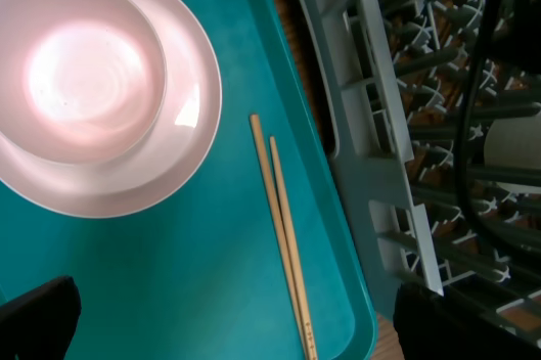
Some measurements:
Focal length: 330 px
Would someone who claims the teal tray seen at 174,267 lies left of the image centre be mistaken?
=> No.
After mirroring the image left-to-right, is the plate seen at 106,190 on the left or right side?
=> Right.
